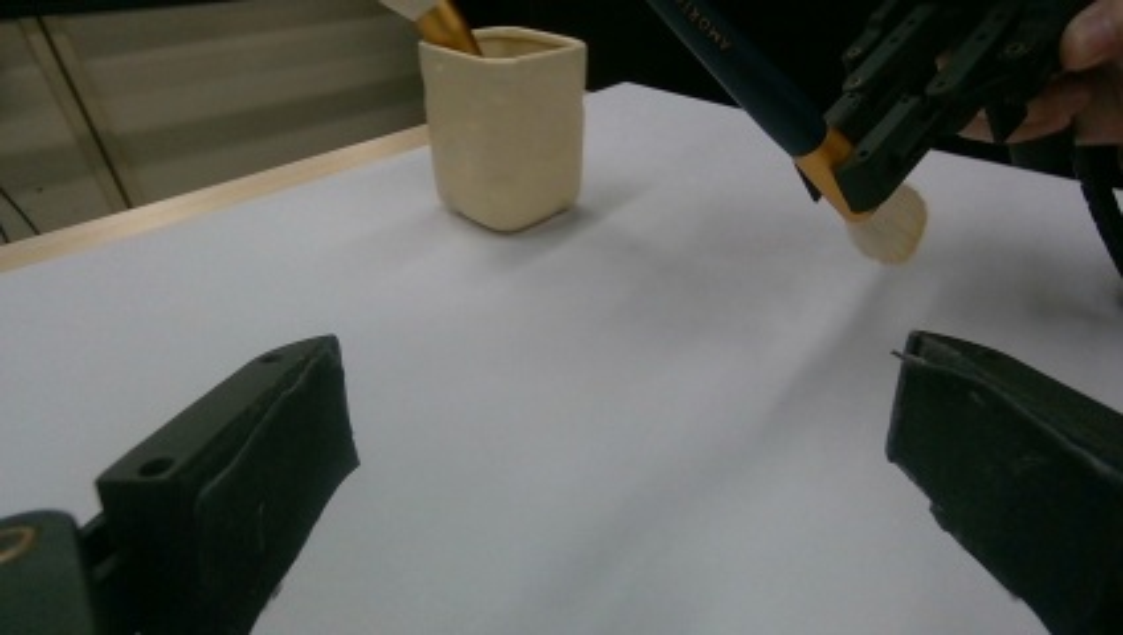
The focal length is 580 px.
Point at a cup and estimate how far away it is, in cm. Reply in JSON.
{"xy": [504, 96], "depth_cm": 31.9}
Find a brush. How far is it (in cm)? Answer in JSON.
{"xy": [883, 228], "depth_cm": 23.3}
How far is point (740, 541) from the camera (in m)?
0.201
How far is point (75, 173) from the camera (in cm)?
119.1
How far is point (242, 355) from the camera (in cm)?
27.6
